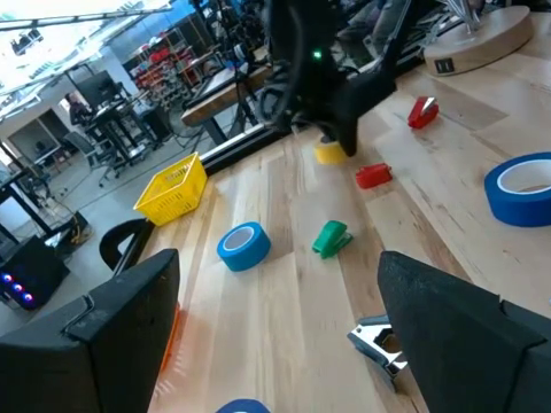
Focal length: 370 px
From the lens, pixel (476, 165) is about 34.2 cm away.
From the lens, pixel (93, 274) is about 269.6 cm away.
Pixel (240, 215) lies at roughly 48.2 cm from the camera.
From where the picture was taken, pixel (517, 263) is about 24.8 cm away.
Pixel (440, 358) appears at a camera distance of 8.2 cm.
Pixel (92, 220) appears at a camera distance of 340.2 cm.
